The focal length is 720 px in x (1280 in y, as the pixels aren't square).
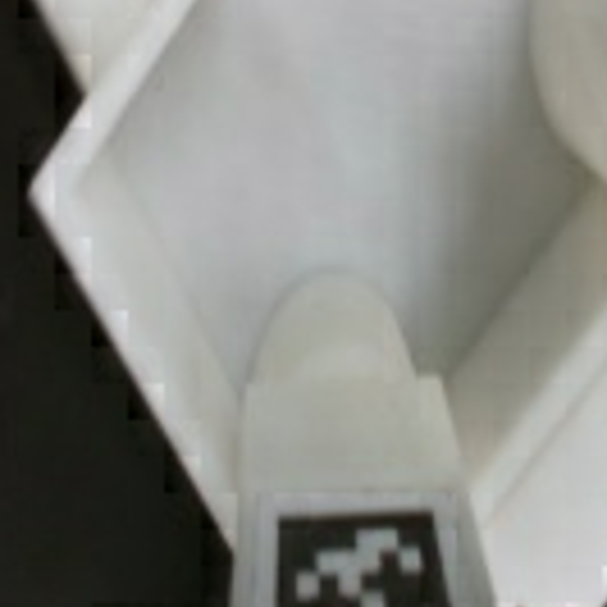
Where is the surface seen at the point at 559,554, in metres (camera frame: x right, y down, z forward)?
(0.044, 0.024, 0.123)

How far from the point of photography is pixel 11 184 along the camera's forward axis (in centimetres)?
13.7

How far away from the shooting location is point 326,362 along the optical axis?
0.398 ft

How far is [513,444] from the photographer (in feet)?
0.398

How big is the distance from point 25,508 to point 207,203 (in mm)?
52

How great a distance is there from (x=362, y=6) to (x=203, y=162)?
0.112 ft

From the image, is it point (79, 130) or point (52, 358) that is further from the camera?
point (52, 358)

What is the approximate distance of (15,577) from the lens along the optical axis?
150 mm

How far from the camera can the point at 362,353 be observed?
0.406 ft

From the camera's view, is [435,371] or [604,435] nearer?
[604,435]

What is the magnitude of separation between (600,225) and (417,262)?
34 millimetres

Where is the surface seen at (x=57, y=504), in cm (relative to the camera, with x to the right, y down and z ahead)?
(-5.0, 2.3, 14.8)

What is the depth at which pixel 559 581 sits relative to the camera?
4.87 inches

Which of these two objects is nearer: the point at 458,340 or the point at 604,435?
the point at 604,435

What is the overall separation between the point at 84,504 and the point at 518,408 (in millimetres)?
86

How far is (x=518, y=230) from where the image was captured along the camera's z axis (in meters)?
0.142

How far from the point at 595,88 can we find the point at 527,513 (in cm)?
4.1

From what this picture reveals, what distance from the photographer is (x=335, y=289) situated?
13.7cm

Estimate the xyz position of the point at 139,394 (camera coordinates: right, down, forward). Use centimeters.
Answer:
(-3.3, 1.0, 14.5)

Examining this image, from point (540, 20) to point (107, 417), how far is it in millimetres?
93

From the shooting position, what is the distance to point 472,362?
14.3 centimetres
